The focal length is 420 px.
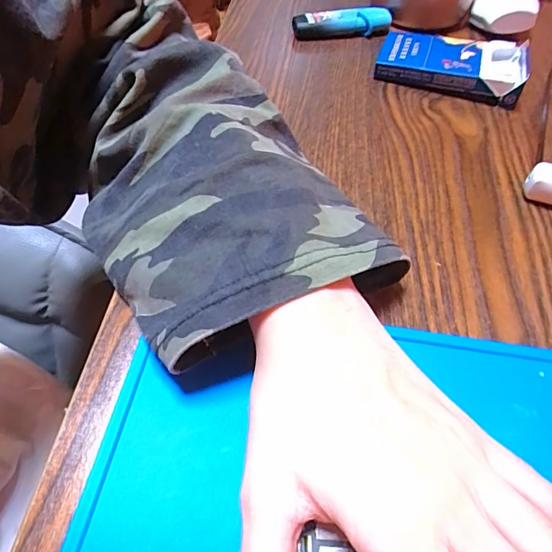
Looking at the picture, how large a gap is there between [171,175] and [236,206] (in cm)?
4.0

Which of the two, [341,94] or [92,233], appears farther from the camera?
[341,94]

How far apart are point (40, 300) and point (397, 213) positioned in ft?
1.140

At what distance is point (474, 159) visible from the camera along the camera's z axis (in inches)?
10.88

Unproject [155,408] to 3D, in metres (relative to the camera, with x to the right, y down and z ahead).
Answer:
(-0.049, 0.055, 0.174)

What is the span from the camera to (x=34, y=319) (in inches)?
17.00

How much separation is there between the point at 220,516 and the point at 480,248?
0.607ft

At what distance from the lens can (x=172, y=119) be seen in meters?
0.202

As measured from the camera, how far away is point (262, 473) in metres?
0.138

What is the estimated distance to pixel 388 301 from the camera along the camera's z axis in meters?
0.210

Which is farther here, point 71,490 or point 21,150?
point 21,150

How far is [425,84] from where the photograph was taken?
315mm

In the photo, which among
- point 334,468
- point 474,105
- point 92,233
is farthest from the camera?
point 474,105

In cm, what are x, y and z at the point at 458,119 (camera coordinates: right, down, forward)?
(13.0, -11.2, 30.2)

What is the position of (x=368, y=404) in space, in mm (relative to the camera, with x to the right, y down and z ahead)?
(31, 43, 141)

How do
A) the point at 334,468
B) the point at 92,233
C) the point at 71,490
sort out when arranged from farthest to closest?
the point at 92,233
the point at 71,490
the point at 334,468

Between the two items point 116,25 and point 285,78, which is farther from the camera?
point 285,78

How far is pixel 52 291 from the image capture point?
40.8 cm

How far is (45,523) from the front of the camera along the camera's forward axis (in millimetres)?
151

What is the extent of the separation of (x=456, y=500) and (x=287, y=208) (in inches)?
4.69

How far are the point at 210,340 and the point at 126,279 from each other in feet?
0.152

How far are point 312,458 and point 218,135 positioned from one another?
141 mm

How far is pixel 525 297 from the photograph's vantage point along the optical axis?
21.5 cm
